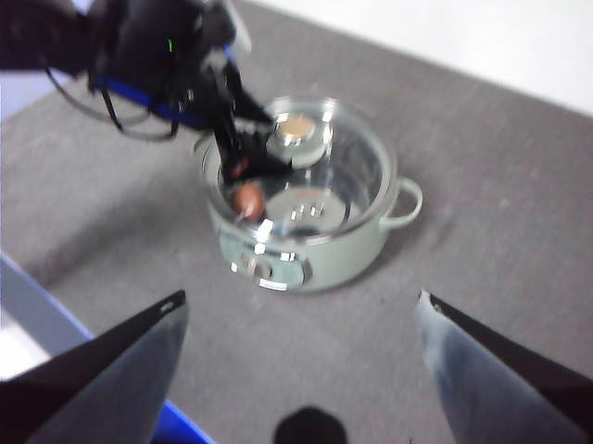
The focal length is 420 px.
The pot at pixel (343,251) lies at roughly 47cm from the camera.
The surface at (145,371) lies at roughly 10cm from the camera.
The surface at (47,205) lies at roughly 65cm from the camera.
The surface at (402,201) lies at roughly 64cm from the camera.
